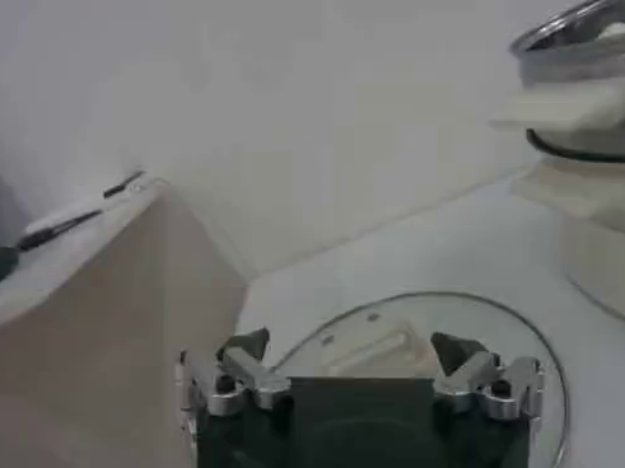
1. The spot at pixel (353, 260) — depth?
~618 millimetres
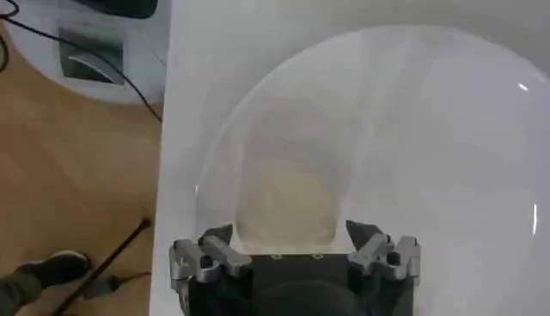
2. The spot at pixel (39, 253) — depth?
~1057 millimetres
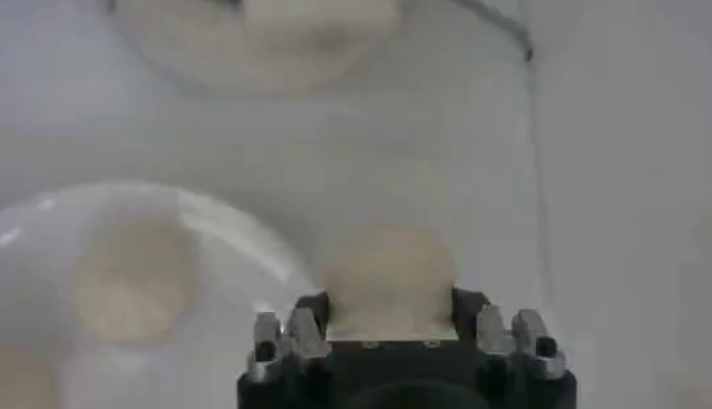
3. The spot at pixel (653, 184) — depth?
~354 millimetres
